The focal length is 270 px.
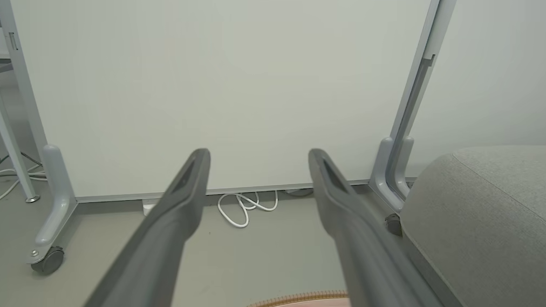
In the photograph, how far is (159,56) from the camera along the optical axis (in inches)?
23.13

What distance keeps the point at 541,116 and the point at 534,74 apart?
19.9 centimetres

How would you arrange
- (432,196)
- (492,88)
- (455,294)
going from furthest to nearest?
1. (492,88)
2. (432,196)
3. (455,294)

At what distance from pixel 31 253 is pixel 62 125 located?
29.8 cm

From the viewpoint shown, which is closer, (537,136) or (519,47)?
(519,47)

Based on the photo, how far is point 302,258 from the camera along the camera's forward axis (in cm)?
71.8

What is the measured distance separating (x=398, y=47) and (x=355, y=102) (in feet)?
0.602

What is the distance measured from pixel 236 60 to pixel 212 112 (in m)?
0.148

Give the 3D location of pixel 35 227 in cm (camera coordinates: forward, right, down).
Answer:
(71.4, -66.5, 21.0)

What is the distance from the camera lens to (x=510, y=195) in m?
0.448

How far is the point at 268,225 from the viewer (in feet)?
2.645

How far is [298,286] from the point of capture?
645 millimetres

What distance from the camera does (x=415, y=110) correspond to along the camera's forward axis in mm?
818

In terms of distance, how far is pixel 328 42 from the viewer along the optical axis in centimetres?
65.6

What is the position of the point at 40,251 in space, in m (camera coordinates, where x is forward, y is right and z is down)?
(0.582, -0.528, 0.223)

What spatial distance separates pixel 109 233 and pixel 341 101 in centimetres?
74.5

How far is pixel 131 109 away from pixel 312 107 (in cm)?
47.0

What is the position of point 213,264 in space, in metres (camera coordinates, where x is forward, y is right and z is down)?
(0.675, -0.148, 0.278)

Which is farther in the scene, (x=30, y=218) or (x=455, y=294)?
(x=30, y=218)

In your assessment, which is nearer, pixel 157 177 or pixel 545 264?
pixel 545 264

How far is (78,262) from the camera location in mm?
637

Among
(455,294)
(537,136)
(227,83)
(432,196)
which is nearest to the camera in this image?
(455,294)

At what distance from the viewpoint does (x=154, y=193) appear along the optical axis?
769mm
